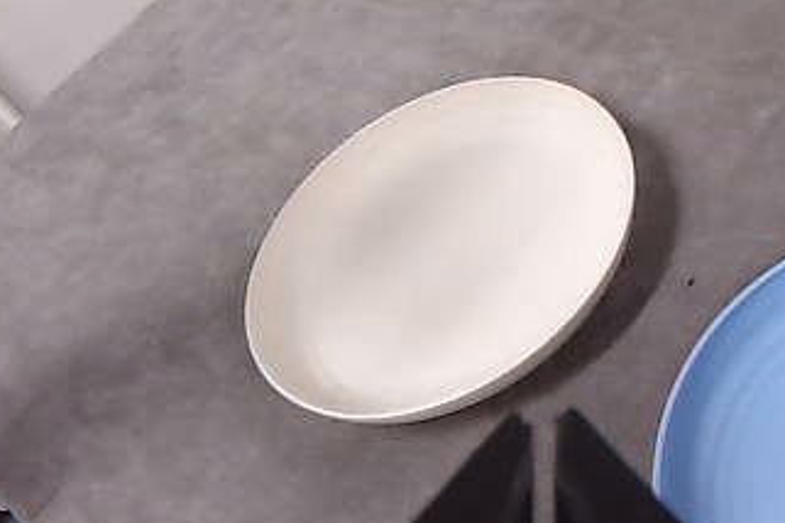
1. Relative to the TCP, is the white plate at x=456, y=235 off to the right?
no
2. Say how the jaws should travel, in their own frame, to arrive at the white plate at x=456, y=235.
left 4.1 cm; down 14.8 cm; forward 39.2 cm
